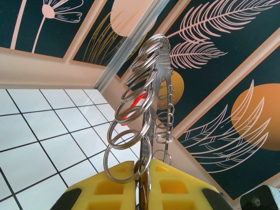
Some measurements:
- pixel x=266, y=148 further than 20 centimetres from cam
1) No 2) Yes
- 2) Yes
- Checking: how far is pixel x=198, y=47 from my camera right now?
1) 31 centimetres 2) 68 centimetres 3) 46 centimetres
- 2) 68 centimetres
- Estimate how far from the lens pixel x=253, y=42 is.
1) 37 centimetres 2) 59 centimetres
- 2) 59 centimetres
